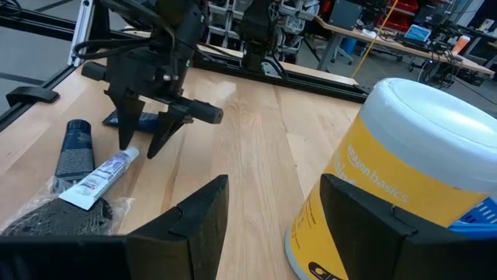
**Question:** Is the white tube supposed to come closer to the camera or go farther from the camera to get to the pale lid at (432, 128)?
**Answer:** closer

**Question:** Say the robot moves its gripper 10 in forward in the direction it's pointing. Would the fingertips end up past where they'd be level with the small dark bottle? Reply YES or NO.
**Answer:** YES.

**Question:** quick one: does the tall yellow wipes canister move right or left to get to the white tube?
**Answer:** left

**Question:** quick one: does the white tube move right or left to get to the pale lid?
**Answer:** right

